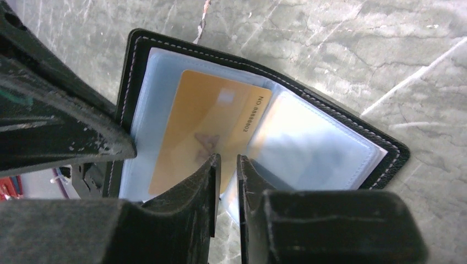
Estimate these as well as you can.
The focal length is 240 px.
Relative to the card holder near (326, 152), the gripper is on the left.
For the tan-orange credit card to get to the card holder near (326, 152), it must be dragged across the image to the right.
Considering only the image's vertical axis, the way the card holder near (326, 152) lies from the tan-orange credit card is down.
